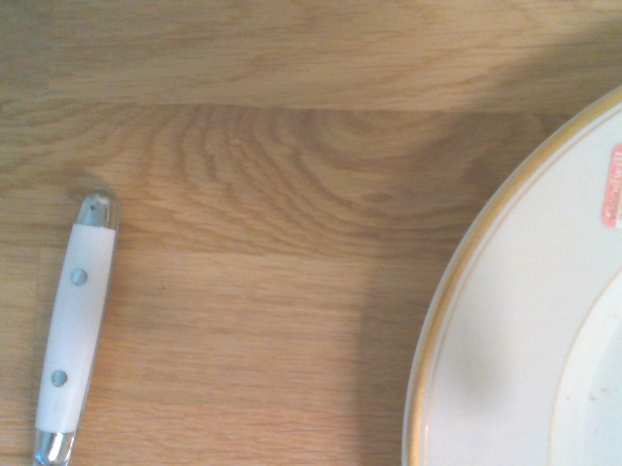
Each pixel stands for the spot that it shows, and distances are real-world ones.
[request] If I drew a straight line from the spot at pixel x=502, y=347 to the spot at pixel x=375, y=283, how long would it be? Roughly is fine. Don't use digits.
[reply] four centimetres
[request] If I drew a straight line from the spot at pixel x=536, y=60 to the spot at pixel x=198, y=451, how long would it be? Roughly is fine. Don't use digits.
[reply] seventeen centimetres
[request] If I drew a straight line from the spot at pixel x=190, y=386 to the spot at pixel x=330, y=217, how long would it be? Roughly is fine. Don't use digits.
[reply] seven centimetres
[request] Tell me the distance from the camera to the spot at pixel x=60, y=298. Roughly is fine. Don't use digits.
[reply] nineteen centimetres
